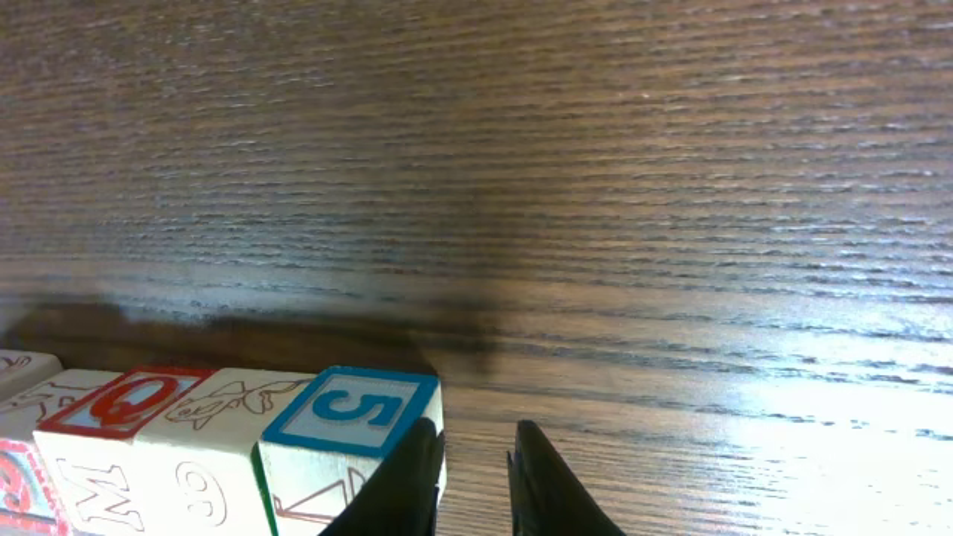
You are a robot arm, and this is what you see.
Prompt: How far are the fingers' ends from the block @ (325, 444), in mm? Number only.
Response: 29

